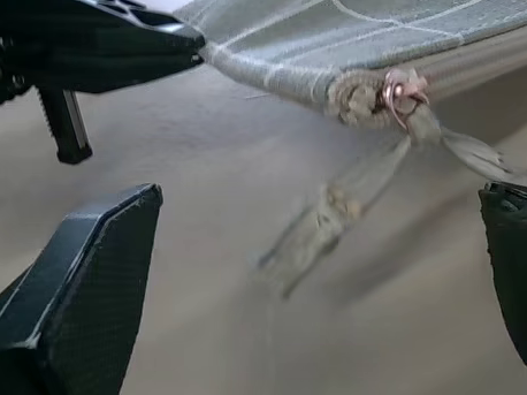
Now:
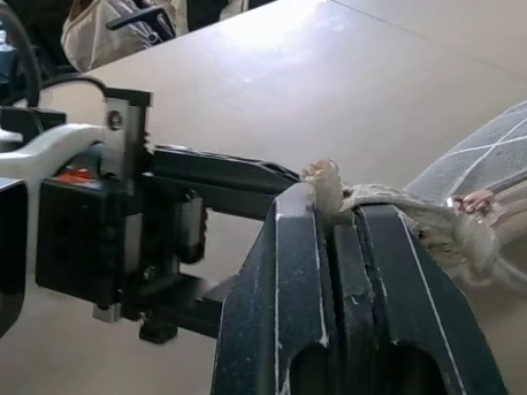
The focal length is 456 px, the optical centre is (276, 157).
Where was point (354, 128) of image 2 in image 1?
hidden
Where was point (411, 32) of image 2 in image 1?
out of view
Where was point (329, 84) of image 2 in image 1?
out of view
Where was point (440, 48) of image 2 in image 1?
out of view
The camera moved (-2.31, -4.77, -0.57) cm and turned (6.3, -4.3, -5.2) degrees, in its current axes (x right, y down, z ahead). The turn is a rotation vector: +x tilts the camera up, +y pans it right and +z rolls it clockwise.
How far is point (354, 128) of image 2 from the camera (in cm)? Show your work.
In image 1: hidden, so can't triangulate
Depth by eye: about 30.0 cm
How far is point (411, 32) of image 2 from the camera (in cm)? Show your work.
In image 1: out of view, so can't triangulate
Depth by eye: about 41.6 cm
